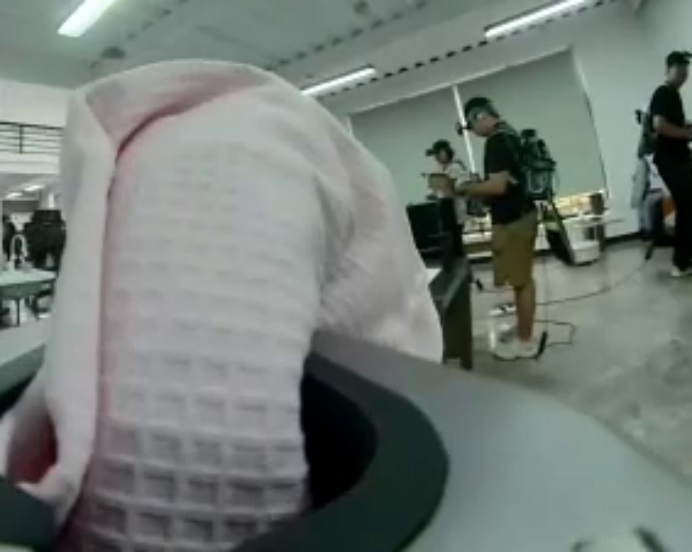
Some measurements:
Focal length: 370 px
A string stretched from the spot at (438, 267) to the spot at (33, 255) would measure twelve feet.
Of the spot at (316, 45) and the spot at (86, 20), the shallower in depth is the spot at (86, 20).
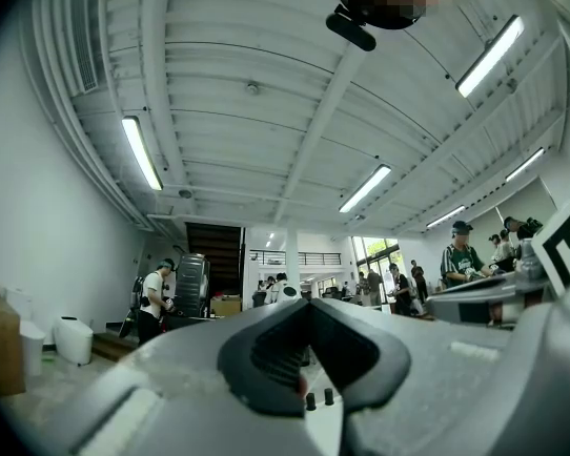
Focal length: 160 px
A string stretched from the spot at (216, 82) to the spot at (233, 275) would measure thirteen feet.
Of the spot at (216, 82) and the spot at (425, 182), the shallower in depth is the spot at (216, 82).
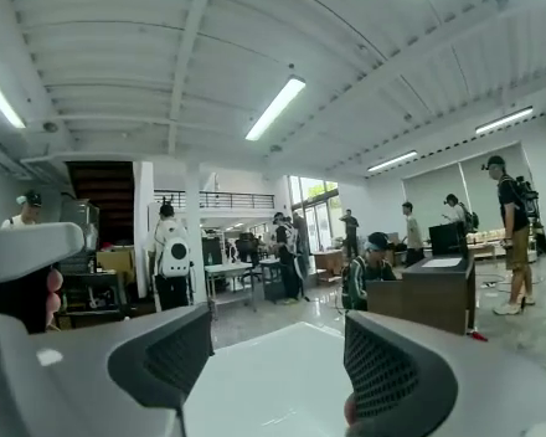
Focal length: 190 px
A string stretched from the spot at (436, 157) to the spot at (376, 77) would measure twelve feet.
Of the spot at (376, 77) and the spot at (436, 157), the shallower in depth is the spot at (376, 77).
